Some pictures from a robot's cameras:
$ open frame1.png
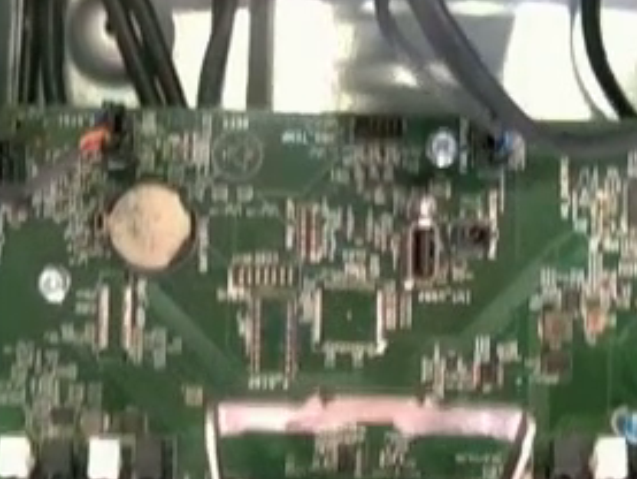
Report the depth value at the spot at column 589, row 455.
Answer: around 20.8 centimeters
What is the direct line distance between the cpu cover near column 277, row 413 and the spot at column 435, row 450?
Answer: around 4.0 centimeters
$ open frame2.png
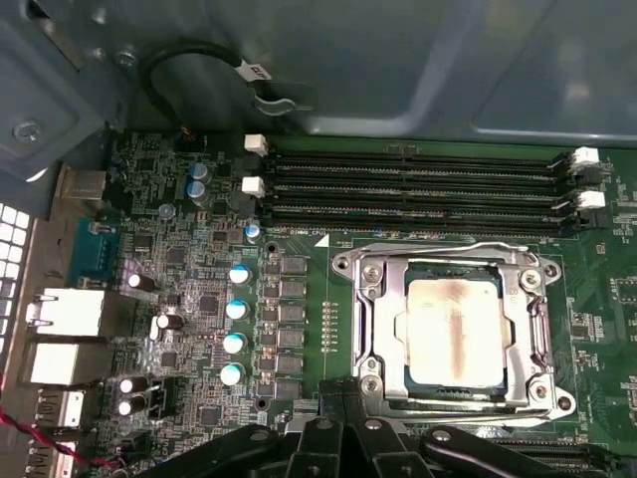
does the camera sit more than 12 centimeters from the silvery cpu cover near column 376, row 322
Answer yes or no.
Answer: yes
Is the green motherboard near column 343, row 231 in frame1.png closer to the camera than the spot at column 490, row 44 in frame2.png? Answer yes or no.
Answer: no
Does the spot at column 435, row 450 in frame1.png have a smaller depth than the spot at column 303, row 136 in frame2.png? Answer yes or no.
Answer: no
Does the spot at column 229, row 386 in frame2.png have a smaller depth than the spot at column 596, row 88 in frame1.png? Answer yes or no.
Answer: yes
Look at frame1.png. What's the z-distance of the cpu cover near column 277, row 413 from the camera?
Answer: around 22.0 centimeters
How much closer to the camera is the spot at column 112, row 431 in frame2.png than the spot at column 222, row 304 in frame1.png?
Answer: 6.5 centimeters
